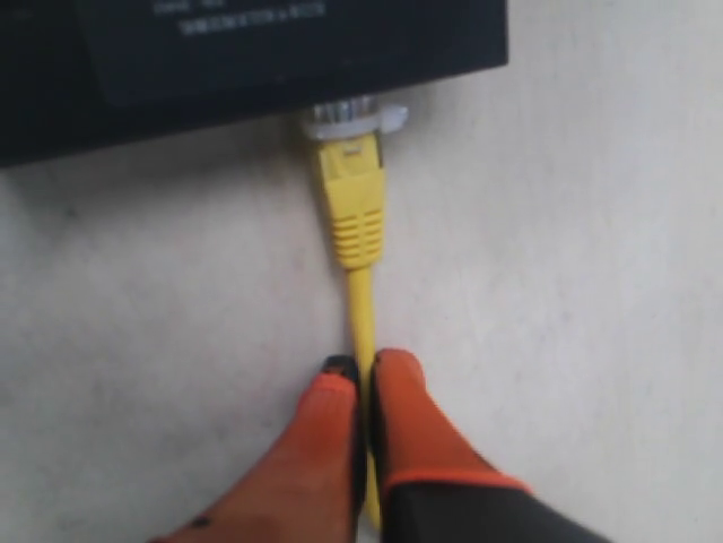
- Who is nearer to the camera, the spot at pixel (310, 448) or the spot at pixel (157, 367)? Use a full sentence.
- Between the spot at pixel (310, 448) and the spot at pixel (157, 367), the one that comes first in depth is the spot at pixel (310, 448).
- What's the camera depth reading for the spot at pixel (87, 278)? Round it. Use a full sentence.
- The distance from the camera to the spot at pixel (87, 278) comes out to 4 inches.
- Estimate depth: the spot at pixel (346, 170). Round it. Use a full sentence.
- The distance from the camera to the spot at pixel (346, 170) is 4 inches.
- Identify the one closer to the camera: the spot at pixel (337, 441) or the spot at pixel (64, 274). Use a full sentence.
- In this photo, of the spot at pixel (337, 441) and the spot at pixel (64, 274), the one closer to the camera is the spot at pixel (337, 441).
